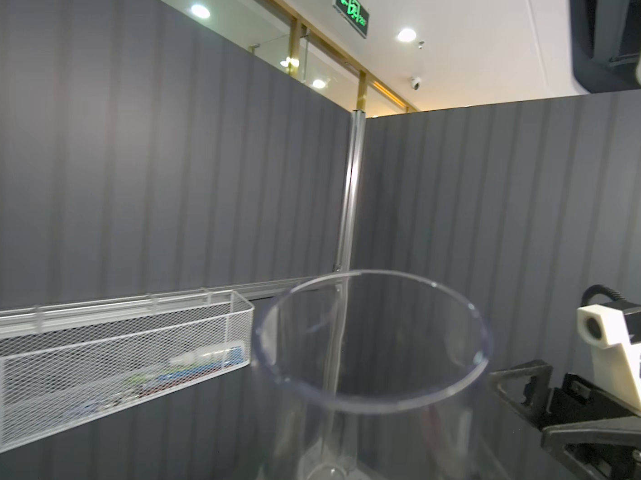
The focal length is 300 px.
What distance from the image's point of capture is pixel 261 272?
778 mm

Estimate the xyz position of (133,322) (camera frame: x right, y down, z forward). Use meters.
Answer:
(-0.308, 0.130, 0.563)

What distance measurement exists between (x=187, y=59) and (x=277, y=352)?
2.151 feet

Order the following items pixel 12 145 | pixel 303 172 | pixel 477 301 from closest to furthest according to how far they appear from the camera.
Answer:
pixel 12 145 < pixel 477 301 < pixel 303 172

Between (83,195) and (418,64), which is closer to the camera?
(83,195)

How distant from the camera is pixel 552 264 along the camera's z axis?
1.918 ft

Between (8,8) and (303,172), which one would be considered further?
(303,172)

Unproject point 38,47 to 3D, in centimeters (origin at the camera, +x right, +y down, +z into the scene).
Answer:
(-36.9, -24.0, 46.7)

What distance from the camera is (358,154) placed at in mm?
936

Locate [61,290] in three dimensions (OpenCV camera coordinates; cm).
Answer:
(-38.4, 7.2, 52.0)

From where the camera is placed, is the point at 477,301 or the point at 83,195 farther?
the point at 477,301

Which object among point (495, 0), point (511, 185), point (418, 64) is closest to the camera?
point (511, 185)

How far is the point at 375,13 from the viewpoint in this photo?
2.161 meters

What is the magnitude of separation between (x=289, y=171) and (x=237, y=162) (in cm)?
14.3

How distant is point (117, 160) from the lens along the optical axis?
0.542 metres

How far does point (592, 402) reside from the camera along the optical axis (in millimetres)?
246

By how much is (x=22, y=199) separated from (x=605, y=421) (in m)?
0.697

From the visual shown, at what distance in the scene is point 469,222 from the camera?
70.7 cm

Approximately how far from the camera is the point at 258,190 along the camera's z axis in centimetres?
73.5

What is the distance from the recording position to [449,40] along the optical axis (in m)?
2.277

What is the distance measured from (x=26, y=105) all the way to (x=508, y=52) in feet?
9.617

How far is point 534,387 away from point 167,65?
708 mm

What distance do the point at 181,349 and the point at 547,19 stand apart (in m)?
2.783
